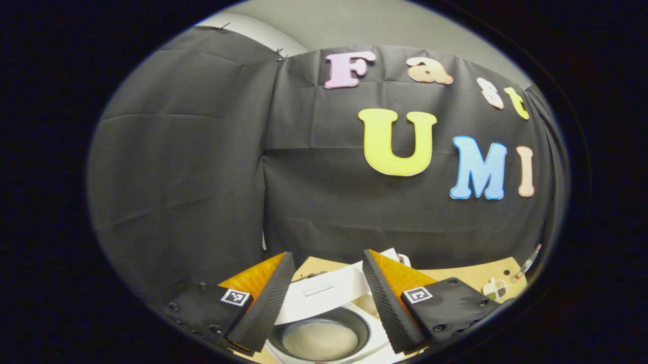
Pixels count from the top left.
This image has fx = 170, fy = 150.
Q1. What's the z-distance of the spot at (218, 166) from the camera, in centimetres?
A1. 63.8 centimetres

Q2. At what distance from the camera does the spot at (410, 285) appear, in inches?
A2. 2.9 inches

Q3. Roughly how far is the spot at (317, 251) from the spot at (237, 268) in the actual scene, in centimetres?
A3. 49.0 centimetres

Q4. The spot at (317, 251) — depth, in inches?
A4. 31.9 inches

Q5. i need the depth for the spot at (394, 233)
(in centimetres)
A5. 67.0 centimetres

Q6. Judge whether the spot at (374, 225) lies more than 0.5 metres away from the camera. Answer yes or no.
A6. Yes

